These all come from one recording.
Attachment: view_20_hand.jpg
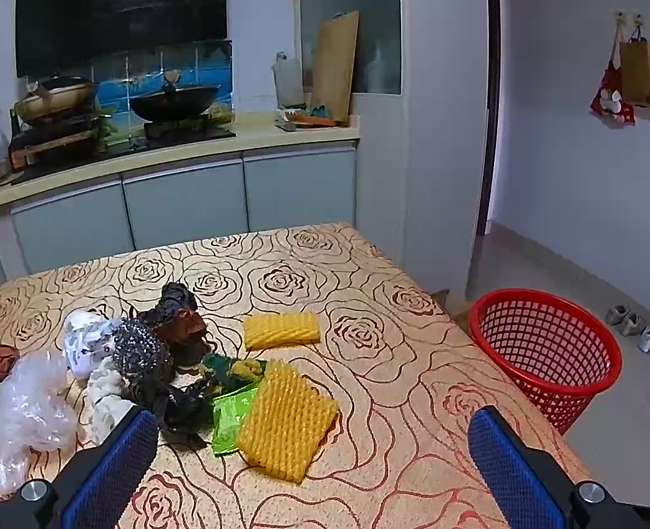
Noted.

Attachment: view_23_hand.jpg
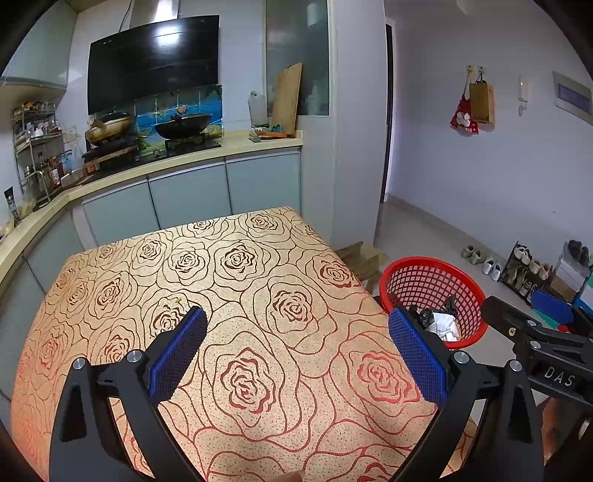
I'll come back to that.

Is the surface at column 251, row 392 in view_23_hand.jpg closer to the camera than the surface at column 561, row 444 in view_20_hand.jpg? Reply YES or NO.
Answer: YES
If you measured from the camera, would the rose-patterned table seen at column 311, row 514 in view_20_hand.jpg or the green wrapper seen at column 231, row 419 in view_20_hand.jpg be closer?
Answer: the rose-patterned table
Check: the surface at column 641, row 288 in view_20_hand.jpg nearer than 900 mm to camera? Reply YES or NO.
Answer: NO
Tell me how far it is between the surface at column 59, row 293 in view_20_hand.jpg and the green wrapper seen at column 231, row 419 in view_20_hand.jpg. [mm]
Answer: around 402 mm
